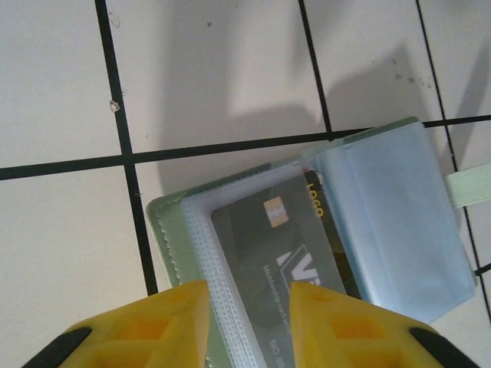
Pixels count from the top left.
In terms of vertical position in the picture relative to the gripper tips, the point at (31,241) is further up.
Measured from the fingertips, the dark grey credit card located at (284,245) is 3.7 centimeters away.
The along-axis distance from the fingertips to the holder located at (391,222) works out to 5.7 centimeters.
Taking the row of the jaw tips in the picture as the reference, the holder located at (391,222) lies above it.
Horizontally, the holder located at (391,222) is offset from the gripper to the right.
